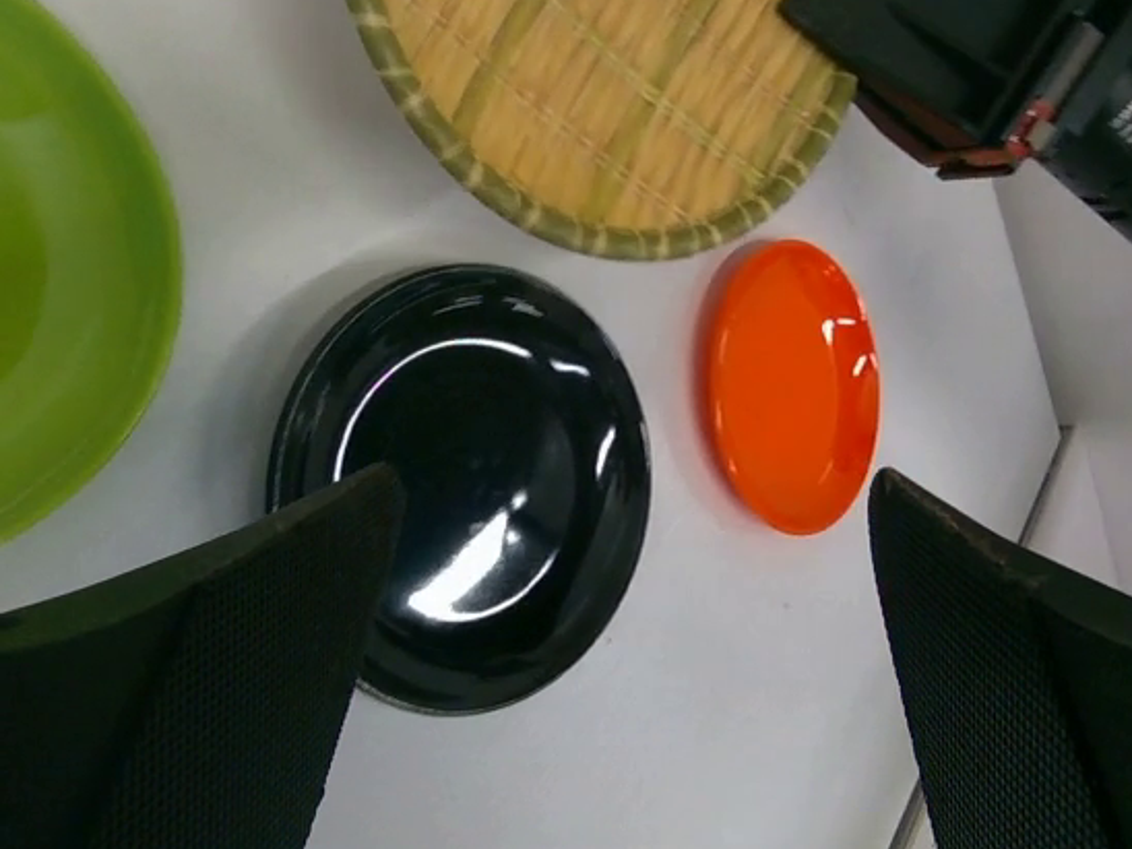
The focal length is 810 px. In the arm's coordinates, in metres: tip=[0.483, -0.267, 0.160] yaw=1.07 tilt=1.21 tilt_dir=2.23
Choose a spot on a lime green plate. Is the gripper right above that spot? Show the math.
Lime green plate: pixel (89, 232)
Where the gripper would land: (308, 490)
Gap right in the picture ≈ -0.064 m
Gap up in the picture ≈ 0.062 m
Picture right, in the arm's axes = (cos(yaw), sin(yaw)) = (cos(1.07), sin(1.07)) = (0.480, 0.877)
Picture up, in the arm's axes = (-sin(yaw), cos(yaw)) = (-0.877, 0.480)
Move = gap right * picture right + gap up * picture up = -0.064 * (0.480, 0.877) + 0.062 * (-0.877, 0.480) = (-0.085, -0.026) m
Goal = tip + move = (0.483, -0.267) + (-0.085, -0.026) = (0.398, -0.293) m
Length of the move = sqrt((-0.085)^2 + (-0.026)^2) = 0.089 m
Lined up (within 0.02 m)? 0.089 >= 0.02, so no
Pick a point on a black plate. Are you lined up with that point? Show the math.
Black plate: pixel (465, 376)
Where the gripper would land: (308, 490)
Gap right in the picture ≈ 0.047 m
Gap up in the picture ≈ 0.039 m
Picture right, in the arm's axes = (cos(yaw), sin(yaw)) = (cos(1.07), sin(1.07)) = (0.480, 0.877)
Picture up, in the arm's axes = (-sin(yaw), cos(yaw)) = (-0.877, 0.480)
Move = gap right * picture right + gap up * picture up = 0.047 * (0.480, 0.877) + 0.039 * (-0.877, 0.480) = (-0.012, 0.060) m
Goal = tip + move = (0.483, -0.267) + (-0.012, 0.060) = (0.471, -0.207) m
Length of the move = sqrt((-0.012)^2 + 0.060^2) = 0.061 m
Lined up (within 0.02 m)? 0.061 >= 0.02, so no
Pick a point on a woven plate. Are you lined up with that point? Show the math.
Woven plate: pixel (585, 46)
Where the gripper would land: (308, 490)
Gap right in the picture ≈ 0.039 m
Gap up in the picture ≈ 0.130 m
Picture right, in the arm's axes = (cos(yaw), sin(yaw)) = (cos(1.07), sin(1.07)) = (0.480, 0.877)
Picture up, in the arm's axes = (-sin(yaw), cos(yaw)) = (-0.877, 0.480)
Move = gap right * picture right + gap up * picture up = 0.039 * (0.480, 0.877) + 0.130 * (-0.877, 0.480) = (-0.095, 0.097) m
Goal = tip + move = (0.483, -0.267) + (-0.095, 0.097) = (0.388, -0.170) m
Length of the move = sqrt((-0.095)^2 + 0.097^2) = 0.136 m
Lined up (within 0.02 m)? 0.136 >= 0.02, so no
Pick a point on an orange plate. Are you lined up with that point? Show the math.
Orange plate: pixel (792, 352)
Where the gripper would land: (308, 490)
Gap right in the picture ≈ 0.247 m
Gap up in the picture ≈ 0.078 m
Picture right, in the arm's axes = (cos(yaw), sin(yaw)) = (cos(1.07), sin(1.07)) = (0.480, 0.877)
Picture up, in the arm's axes = (-sin(yaw), cos(yaw)) = (-0.877, 0.480)
Move = gap right * picture right + gap up * picture up = 0.247 * (0.480, 0.877) + 0.078 * (-0.877, 0.480) = (0.050, 0.254) m
Goal = tip + move = (0.483, -0.267) + (0.050, 0.254) = (0.533, -0.013) m
Length of the move = sqrt(0.050^2 + 0.254^2) = 0.259 m
Lined up (within 0.02 m)? 0.259 >= 0.02, so no
